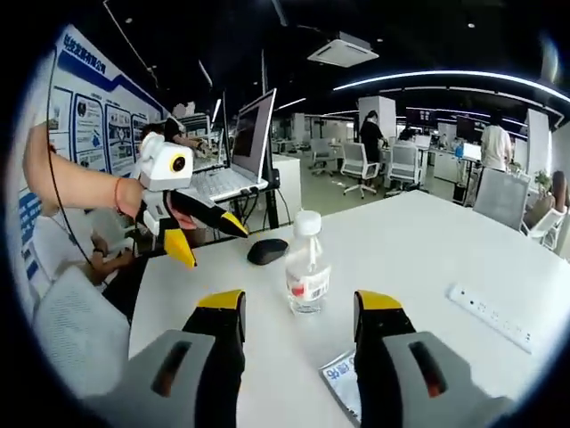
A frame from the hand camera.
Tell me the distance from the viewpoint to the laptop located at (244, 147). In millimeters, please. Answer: Its depth is about 566 millimeters.
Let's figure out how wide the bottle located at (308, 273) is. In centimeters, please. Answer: roughly 5.0 centimeters
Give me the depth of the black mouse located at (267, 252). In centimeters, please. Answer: Maybe 40.2 centimeters.
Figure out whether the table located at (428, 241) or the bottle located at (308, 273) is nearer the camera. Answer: The bottle sits closer.
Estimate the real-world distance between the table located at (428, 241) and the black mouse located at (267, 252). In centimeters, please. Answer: roughly 43.7 centimeters
